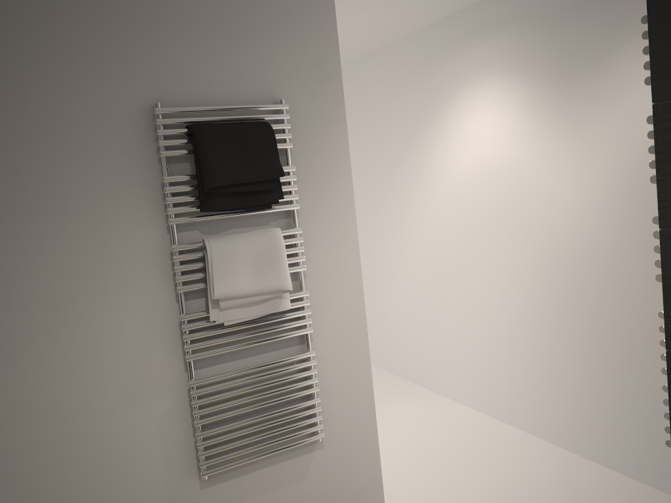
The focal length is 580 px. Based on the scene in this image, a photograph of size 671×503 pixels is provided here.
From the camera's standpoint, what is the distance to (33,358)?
1.77m

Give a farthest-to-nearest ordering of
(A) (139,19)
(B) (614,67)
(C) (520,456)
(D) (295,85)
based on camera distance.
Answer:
(C) (520,456)
(B) (614,67)
(D) (295,85)
(A) (139,19)

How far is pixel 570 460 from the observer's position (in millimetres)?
3085

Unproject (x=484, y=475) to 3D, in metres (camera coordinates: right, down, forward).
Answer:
(0.77, 1.26, 3.02)

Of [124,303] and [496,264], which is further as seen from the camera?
[496,264]

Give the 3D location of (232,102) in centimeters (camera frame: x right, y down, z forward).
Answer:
(-36, -46, 204)

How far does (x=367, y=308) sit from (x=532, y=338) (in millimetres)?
1832

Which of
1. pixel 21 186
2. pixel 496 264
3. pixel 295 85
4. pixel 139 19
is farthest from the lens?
pixel 496 264

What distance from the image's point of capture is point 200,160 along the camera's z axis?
1.87 m

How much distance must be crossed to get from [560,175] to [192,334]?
80.3 inches

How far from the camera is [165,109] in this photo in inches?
74.4

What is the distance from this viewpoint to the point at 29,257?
176 centimetres

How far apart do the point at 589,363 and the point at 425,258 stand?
1401 mm

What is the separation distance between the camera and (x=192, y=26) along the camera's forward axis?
1.97 meters

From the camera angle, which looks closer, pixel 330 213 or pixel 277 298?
pixel 277 298

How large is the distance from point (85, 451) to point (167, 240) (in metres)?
0.71

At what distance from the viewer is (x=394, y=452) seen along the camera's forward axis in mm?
3377

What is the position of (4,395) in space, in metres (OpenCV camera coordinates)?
(-0.99, 0.49, 1.73)

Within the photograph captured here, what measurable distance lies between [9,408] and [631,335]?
258 cm

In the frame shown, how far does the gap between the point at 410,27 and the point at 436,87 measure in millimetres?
422

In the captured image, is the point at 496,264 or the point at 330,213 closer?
the point at 330,213

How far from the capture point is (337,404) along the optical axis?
227 centimetres

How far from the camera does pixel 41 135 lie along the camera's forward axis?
176cm
